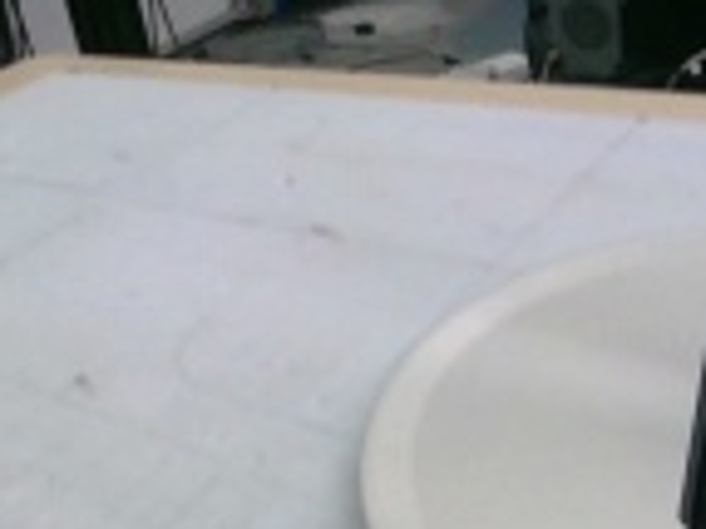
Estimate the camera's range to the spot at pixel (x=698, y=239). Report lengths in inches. It's 13.8 in away.
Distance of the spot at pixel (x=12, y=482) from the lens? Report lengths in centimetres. Close to 30.9 cm.
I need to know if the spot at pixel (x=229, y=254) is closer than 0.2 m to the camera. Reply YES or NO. NO
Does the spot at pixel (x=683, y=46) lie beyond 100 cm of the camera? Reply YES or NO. YES
